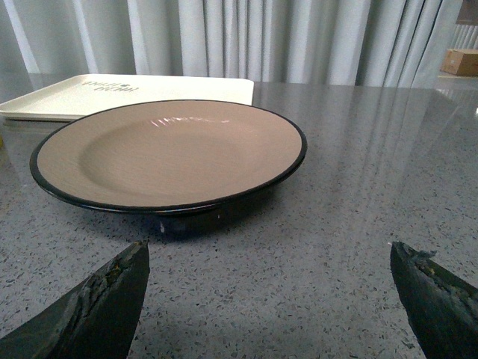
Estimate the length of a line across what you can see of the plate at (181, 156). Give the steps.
True span ~ 19.9 cm
Edge pixels: (31, 157), (303, 157)
Apparent span = 303 - 31 = 272 px
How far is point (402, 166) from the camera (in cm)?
32.4
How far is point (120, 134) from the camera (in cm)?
29.6
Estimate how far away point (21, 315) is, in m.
0.160
